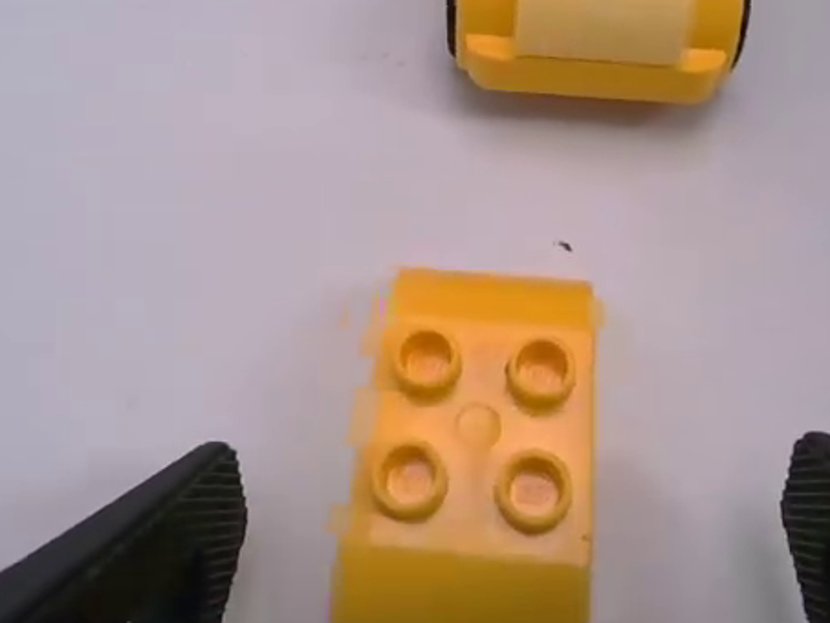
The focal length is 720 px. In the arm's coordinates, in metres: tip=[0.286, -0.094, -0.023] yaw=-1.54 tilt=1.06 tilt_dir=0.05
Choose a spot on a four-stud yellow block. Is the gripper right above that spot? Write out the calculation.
Four-stud yellow block: pixel (475, 459)
Spot straight below the gripper: (515, 477)
Offset right in the image ≈ -0.005 m
Offset up in the image ≈ 0.001 m
Image right, in the arm's axes = (cos(yaw), sin(yaw)) = (cos(-1.54), sin(-1.54)) = (0.031, -1.000)
Image up, in the arm's axes = (-sin(yaw), cos(yaw)) = (1.000, 0.031)
Move = offset right * image right + offset up * image up = -0.005 * (0.031, -1.000) + 0.001 * (1.000, 0.031) = (0.001, 0.005) m
Target = tip + move = (0.286, -0.094) + (0.001, 0.005) = (0.287, -0.089) m
Distance to move = sqrt(0.001^2 + 0.005^2) = 0.005 m
Lined up (within 0.02 m)? 0.005 < 0.02, so yes
